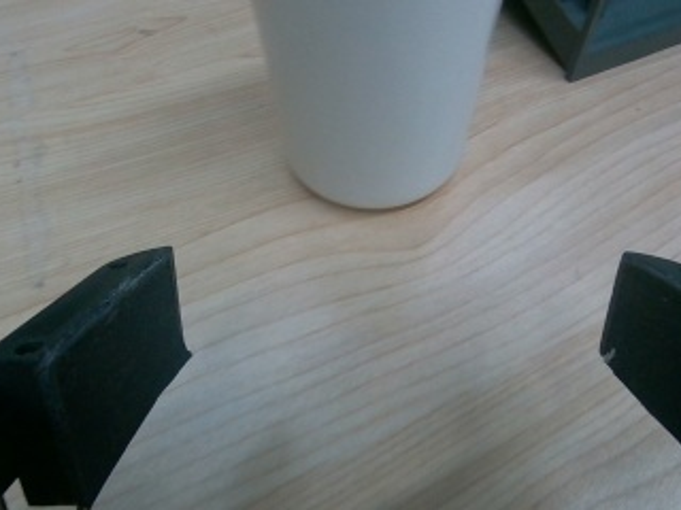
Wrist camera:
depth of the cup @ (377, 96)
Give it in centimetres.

12.3 centimetres

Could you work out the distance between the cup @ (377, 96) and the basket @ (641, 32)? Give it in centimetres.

15.3 centimetres

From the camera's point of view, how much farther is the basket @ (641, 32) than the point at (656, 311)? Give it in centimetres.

12.1 centimetres

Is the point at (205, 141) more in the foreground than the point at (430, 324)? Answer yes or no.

no

